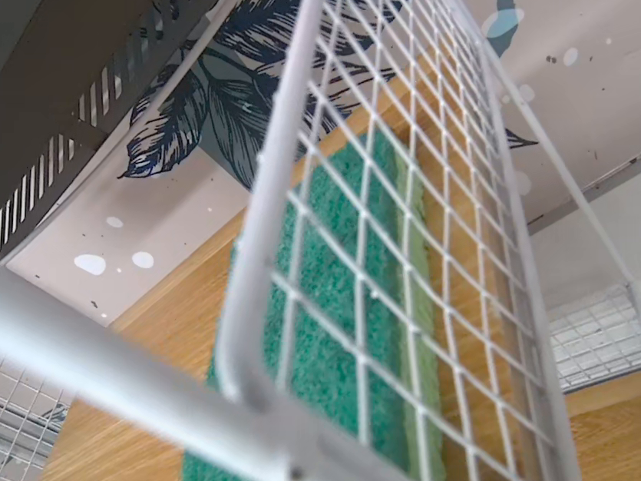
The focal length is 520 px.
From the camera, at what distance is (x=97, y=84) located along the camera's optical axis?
0.279 m

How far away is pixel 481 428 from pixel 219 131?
423 mm

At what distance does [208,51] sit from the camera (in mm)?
439

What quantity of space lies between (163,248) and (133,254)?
0.038m

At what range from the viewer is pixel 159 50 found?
0.278m

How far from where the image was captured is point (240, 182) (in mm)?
509

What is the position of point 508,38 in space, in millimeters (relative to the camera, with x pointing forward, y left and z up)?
(419, -144, 143)

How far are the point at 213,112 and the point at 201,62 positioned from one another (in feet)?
0.135

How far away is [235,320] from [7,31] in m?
0.413

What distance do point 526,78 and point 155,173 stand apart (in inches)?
13.32

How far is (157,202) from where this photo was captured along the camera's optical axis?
1.734ft

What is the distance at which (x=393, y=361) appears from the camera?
3.87 inches

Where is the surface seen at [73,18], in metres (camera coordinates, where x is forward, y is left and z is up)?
(0.250, 0.114, 0.094)

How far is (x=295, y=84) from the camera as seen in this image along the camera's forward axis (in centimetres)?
6.9

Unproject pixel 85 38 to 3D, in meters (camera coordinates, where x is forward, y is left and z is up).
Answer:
(0.259, 0.113, 0.089)

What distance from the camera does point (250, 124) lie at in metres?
0.473

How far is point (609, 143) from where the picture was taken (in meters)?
0.457
